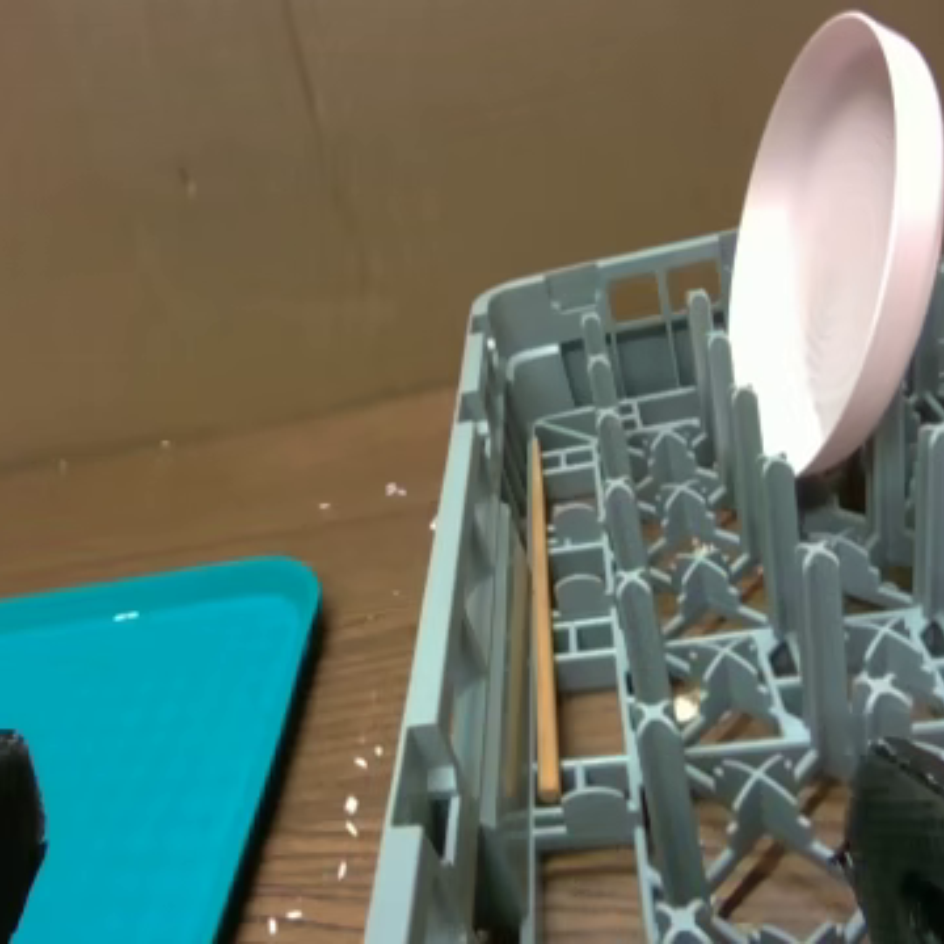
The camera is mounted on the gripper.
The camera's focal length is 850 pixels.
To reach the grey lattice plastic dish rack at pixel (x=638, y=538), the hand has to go right.
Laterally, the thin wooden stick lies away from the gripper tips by 4.7 cm right.
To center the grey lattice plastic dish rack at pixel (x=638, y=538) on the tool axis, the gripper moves 8.2 cm right and 10.7 cm down.
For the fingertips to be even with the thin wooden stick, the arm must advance 31.7 cm.
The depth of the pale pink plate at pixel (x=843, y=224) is 35.4 cm.
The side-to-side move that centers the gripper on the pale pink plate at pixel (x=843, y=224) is 16.6 cm right.
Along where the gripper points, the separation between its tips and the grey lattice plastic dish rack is 24.7 cm.
